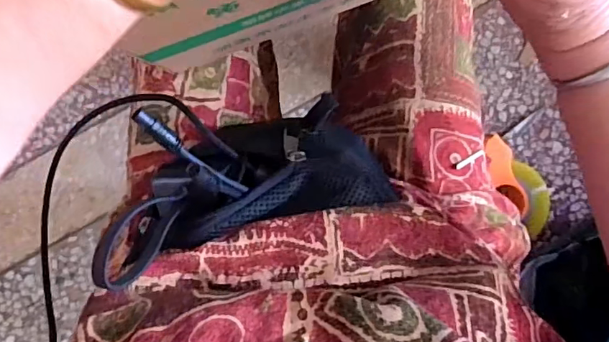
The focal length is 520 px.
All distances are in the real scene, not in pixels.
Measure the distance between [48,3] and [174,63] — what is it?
0.305 metres

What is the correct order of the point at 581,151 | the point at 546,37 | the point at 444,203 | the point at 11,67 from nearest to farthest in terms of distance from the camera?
the point at 11,67, the point at 546,37, the point at 581,151, the point at 444,203

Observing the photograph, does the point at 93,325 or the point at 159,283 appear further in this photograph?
the point at 159,283

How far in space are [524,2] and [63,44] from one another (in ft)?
0.717

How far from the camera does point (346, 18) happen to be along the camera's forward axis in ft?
1.643

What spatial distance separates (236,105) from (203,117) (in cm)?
3.6

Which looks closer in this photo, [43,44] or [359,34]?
[43,44]

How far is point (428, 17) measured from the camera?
1.496ft

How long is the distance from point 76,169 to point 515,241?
785 mm

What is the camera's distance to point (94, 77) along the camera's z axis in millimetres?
945

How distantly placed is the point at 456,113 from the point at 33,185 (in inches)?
30.73

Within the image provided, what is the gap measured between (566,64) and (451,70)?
17.6cm

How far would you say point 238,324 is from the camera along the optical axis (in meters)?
0.291

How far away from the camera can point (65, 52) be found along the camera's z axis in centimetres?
19.2

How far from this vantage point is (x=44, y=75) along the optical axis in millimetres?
194

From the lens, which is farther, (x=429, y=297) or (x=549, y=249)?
(x=549, y=249)

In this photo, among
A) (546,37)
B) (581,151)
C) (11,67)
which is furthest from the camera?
(581,151)

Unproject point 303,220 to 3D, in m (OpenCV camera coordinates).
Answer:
(-0.001, 0.033, 0.348)

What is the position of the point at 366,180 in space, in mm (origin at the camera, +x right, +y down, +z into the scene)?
(45, 7, 381)

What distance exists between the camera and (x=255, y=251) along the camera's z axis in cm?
34.0

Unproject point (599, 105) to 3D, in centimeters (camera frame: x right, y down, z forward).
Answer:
(16.9, -3.8, 29.6)

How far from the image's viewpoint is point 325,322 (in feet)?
0.977

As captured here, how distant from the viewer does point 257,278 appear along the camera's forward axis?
333 mm
